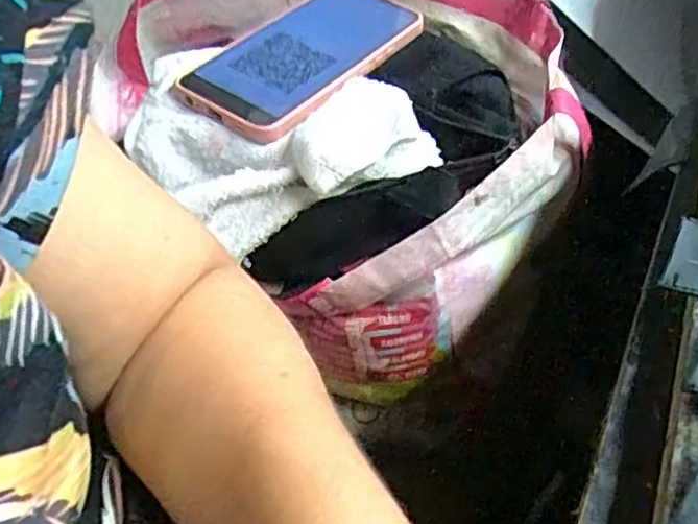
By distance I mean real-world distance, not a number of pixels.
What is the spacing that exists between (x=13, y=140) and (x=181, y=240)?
3.07 inches

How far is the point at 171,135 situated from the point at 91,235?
0.658 feet

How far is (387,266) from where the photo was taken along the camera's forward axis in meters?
0.378

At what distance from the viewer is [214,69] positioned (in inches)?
17.72

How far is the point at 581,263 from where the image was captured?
1.415 ft

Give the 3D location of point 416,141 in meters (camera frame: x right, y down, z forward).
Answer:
(0.042, -0.071, 0.400)

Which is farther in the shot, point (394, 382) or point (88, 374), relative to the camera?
point (394, 382)

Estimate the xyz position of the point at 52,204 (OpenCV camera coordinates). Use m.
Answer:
(-0.088, -0.017, 0.227)

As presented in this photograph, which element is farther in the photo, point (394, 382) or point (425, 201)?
point (394, 382)

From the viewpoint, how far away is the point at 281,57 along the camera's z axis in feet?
1.502

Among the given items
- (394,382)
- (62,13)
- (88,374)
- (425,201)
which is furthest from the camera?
(394,382)

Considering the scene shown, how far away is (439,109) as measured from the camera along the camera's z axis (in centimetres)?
42.6

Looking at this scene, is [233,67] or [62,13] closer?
[62,13]

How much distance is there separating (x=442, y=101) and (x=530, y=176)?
0.077 meters

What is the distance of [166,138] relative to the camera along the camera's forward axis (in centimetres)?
43.8

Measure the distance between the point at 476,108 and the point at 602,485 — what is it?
10.80 inches

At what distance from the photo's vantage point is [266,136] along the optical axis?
0.416 metres

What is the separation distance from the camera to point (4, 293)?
206 millimetres

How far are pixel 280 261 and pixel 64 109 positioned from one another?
0.184 m

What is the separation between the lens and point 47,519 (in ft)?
0.722

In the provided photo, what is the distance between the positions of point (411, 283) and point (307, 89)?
14.4 centimetres

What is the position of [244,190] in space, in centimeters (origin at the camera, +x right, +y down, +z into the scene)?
(-5.4, -3.9, 39.3)

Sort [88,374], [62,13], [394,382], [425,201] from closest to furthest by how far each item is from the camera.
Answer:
[62,13], [88,374], [425,201], [394,382]
